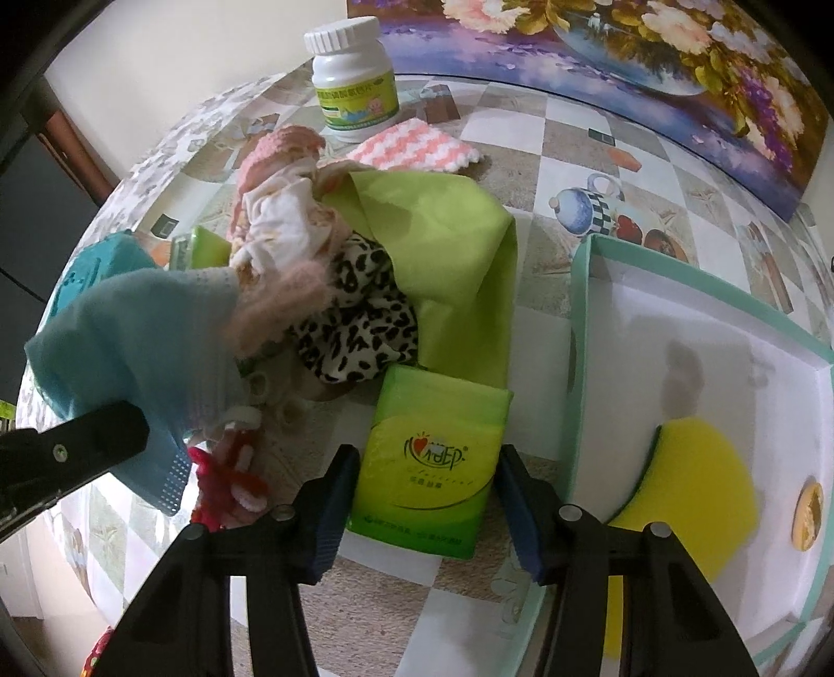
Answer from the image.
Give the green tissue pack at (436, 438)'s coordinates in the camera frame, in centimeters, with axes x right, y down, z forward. (0.5, 2.4, 10.5)
